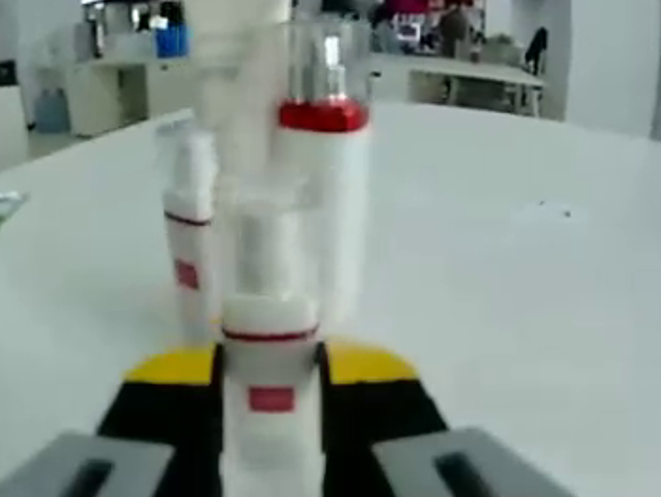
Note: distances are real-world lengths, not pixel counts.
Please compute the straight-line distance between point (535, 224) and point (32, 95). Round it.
467 cm.
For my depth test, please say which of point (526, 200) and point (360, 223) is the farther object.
Point (526, 200).
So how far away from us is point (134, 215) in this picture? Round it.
34 cm.
